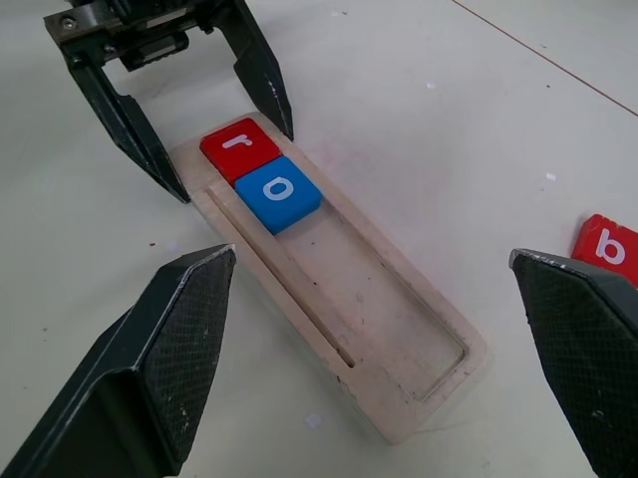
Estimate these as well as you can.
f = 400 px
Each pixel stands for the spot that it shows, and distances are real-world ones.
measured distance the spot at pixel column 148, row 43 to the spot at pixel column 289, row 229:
106mm
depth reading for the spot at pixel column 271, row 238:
173mm
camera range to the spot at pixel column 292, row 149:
199mm
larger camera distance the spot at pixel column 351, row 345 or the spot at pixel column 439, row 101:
the spot at pixel column 439, row 101
